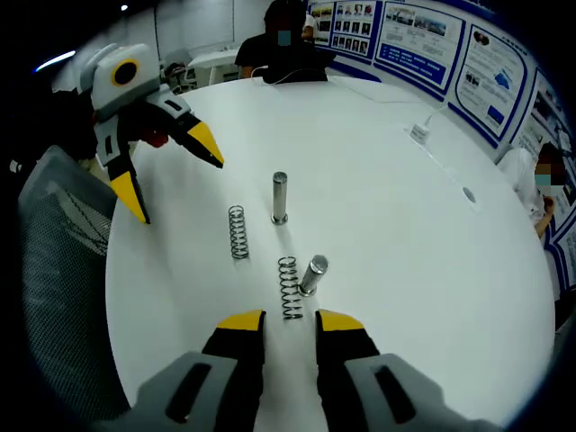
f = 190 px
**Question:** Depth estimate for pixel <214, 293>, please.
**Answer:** 14.5 centimetres

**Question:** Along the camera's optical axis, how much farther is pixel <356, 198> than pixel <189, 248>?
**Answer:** 4.8 centimetres

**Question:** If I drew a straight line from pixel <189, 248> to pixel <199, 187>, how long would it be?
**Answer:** 8.3 centimetres

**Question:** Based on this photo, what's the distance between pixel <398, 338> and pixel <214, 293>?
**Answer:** 16.8 centimetres

